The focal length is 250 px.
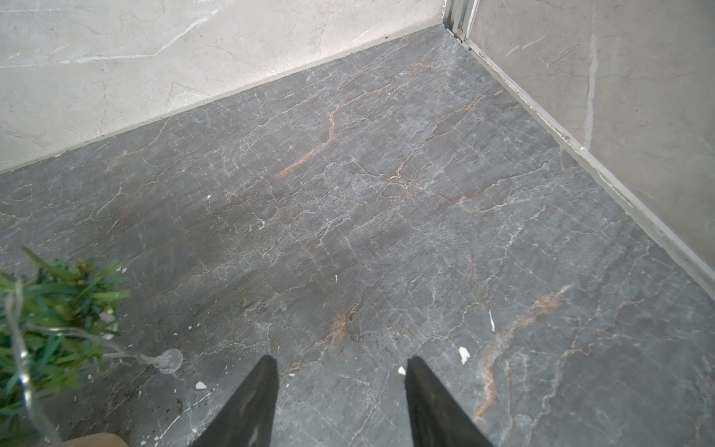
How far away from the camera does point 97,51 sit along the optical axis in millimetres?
298

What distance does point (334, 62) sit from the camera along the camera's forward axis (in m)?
0.373

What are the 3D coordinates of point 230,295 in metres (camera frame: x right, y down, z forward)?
(-0.105, 0.062, 0.231)

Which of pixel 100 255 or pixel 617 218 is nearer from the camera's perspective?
pixel 617 218

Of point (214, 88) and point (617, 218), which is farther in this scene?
point (214, 88)

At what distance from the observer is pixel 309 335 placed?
0.208m

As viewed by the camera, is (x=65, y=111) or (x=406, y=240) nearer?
(x=406, y=240)

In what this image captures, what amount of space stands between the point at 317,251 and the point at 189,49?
305 millimetres

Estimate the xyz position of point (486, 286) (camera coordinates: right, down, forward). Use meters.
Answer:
(0.119, 0.049, 0.210)

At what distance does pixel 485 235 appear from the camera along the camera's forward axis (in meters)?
0.229

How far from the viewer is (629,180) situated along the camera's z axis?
26.5 centimetres

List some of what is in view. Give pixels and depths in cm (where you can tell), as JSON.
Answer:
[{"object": "counter", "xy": [386, 193], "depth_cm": 26.1}, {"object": "string light", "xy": [169, 360]}]

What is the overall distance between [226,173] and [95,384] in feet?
0.702

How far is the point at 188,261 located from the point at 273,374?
21.0 cm

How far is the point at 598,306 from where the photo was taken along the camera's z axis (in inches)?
7.65

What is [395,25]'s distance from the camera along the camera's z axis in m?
0.383

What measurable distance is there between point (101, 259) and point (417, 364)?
0.334 meters

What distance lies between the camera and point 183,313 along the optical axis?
9.00 inches
